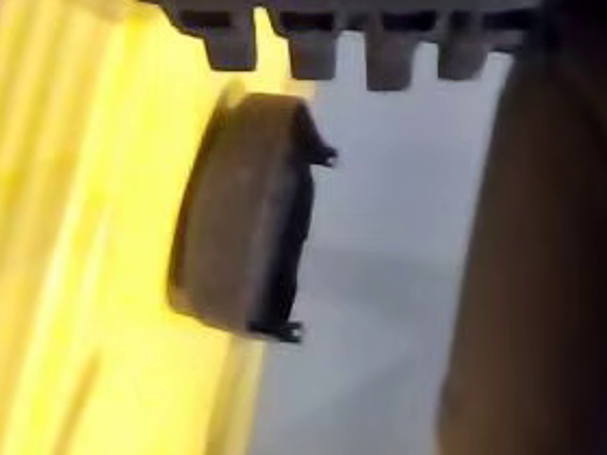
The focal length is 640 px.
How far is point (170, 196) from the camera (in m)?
0.31
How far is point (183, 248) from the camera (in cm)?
33.3
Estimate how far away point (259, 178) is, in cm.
32.7
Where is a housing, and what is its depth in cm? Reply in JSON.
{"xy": [243, 217], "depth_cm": 32.2}
